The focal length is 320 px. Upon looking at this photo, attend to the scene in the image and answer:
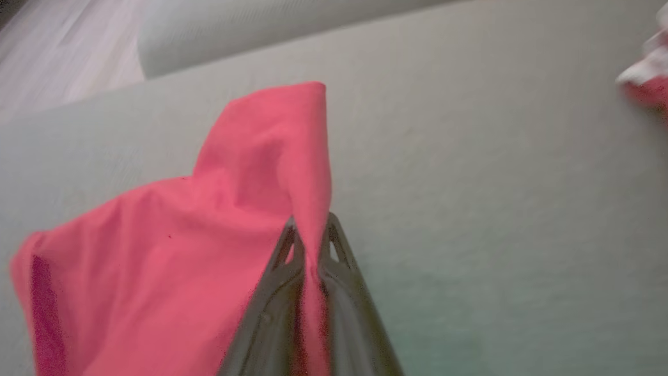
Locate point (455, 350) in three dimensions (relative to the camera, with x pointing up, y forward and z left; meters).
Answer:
(-0.080, 0.156, -0.059)

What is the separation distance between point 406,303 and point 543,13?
28.1 cm

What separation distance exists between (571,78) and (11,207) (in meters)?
0.49

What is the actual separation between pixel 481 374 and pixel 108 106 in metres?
0.41

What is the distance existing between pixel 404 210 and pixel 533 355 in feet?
0.31

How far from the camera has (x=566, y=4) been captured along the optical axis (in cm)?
29.1

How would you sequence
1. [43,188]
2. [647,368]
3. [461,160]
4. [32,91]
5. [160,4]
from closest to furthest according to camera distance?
[647,368], [461,160], [43,188], [160,4], [32,91]

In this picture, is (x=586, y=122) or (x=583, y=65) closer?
(x=586, y=122)

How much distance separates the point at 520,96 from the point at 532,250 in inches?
4.53

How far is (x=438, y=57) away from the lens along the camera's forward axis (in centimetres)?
27.1

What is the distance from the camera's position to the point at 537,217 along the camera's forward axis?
183mm

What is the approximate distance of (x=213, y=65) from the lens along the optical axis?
34.2cm

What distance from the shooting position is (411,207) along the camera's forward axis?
19.7cm

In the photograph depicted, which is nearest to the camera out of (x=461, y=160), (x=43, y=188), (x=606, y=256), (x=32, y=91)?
(x=606, y=256)

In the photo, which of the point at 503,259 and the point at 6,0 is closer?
the point at 503,259

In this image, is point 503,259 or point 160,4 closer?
point 503,259

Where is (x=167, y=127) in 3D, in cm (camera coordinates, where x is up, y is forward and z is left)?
(5.7, 28.4, 15.5)

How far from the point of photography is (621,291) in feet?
0.52

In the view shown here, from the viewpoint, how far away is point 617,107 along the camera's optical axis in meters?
0.21

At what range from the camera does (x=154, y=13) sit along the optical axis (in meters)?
0.52

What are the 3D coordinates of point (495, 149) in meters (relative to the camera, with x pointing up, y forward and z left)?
(0.024, 0.210, -0.102)

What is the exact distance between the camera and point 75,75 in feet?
4.00

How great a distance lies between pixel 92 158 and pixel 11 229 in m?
0.09
